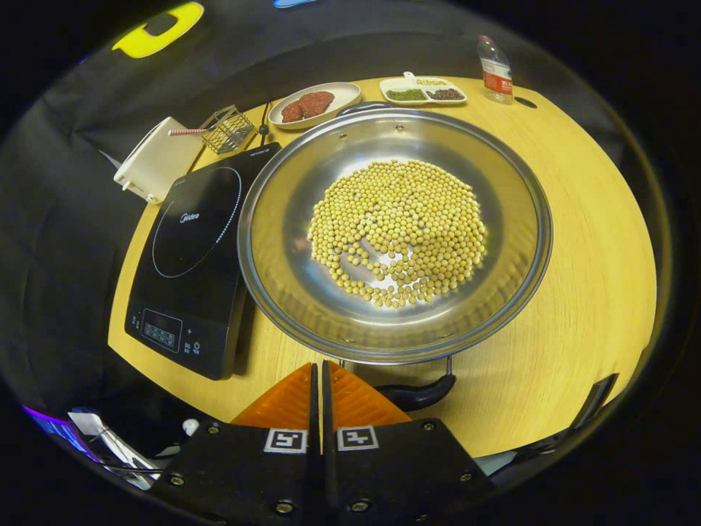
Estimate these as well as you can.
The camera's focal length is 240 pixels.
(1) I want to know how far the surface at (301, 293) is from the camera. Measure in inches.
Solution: 7.8 in from the camera.
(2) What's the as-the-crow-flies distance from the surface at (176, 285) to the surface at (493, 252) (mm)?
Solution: 349 mm or so.
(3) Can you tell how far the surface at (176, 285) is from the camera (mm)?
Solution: Approximately 233 mm.
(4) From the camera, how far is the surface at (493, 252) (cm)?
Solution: The surface at (493, 252) sits about 17.7 cm away.
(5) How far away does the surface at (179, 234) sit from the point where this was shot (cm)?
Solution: Close to 26.8 cm.
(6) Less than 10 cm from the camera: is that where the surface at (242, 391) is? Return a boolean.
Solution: False
